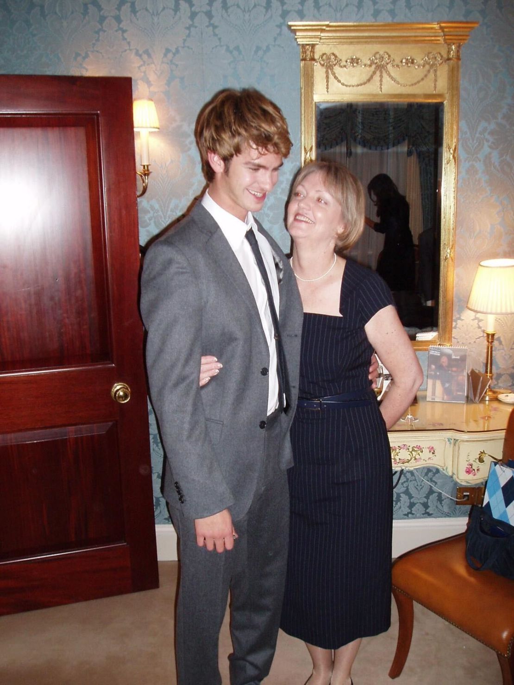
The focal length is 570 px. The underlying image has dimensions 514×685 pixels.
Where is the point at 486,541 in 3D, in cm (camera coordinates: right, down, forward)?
(75, 65, 188)

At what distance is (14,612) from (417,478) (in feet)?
6.30

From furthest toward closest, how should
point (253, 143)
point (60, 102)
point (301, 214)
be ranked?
point (60, 102) → point (301, 214) → point (253, 143)

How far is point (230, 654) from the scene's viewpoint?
189 cm

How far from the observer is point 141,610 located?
245 centimetres

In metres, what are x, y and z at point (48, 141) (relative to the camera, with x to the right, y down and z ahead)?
(-0.79, -0.76, 2.17)

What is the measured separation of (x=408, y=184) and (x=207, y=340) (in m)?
1.50

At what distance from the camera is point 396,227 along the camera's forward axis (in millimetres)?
2539

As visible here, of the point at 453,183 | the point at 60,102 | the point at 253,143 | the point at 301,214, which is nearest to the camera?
the point at 253,143

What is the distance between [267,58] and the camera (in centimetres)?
241

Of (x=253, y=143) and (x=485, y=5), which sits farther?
(x=485, y=5)

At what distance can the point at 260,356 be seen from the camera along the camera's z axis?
149 centimetres

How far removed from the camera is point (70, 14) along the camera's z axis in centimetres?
231

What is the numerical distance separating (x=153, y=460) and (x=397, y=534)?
1251mm

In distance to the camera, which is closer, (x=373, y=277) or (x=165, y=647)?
(x=373, y=277)

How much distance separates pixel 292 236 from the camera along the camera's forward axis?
5.74 feet

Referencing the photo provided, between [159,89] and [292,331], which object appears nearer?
[292,331]

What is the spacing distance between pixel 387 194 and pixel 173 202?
94 centimetres

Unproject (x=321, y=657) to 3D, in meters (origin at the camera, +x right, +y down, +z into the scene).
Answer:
(0.21, 1.05, 1.90)

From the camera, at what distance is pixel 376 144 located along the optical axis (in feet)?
8.07

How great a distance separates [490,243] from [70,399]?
197cm

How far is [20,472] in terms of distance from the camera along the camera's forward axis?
233cm

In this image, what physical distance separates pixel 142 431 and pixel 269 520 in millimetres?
906
